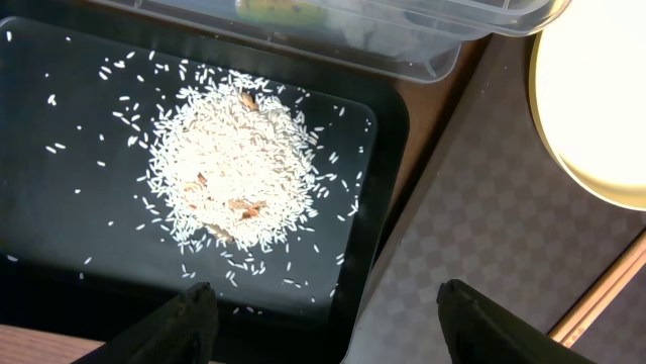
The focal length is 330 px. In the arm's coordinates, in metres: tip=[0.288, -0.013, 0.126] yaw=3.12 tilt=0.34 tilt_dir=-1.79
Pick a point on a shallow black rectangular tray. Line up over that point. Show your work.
Shallow black rectangular tray: pixel (88, 307)
Going straight down, the gripper lands at: (310, 207)
Error right in the picture ≈ -0.151 m
Error up in the picture ≈ -0.068 m
Picture right, in the arm's axes = (cos(yaw), sin(yaw)) = (cos(3.12), sin(3.12)) = (-1.000, 0.022)
Picture up, in the arm's axes = (-sin(yaw), cos(yaw)) = (-0.022, -1.000)
Move = error right * picture right + error up * picture up = -0.151 * (-1.000, 0.022) + (-0.068) * (-0.022, -1.000) = (0.152, 0.065) m
New position = tip + move = (0.288, -0.013) + (0.152, 0.065) = (0.440, 0.052) m
Length of the move = sqrt(0.152^2 + 0.065^2) = 0.165 m
Already lined up (within 0.02 m)? 0.165 >= 0.02, so no
